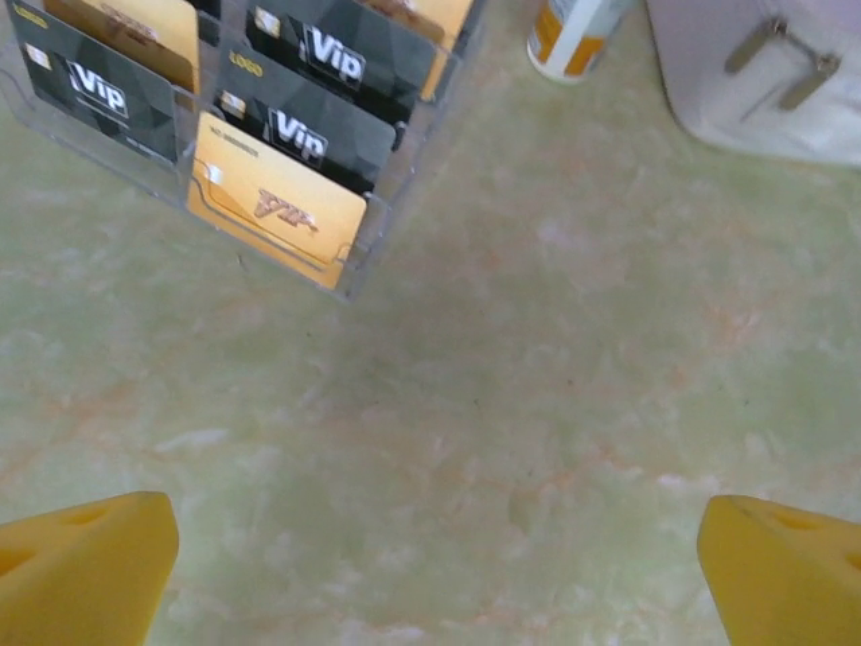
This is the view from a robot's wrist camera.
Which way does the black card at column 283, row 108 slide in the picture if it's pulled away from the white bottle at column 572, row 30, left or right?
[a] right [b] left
[b]

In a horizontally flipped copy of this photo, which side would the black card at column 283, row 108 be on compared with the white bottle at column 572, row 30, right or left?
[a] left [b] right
[b]

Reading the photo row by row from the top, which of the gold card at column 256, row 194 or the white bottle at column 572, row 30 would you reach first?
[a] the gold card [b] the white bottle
[b]

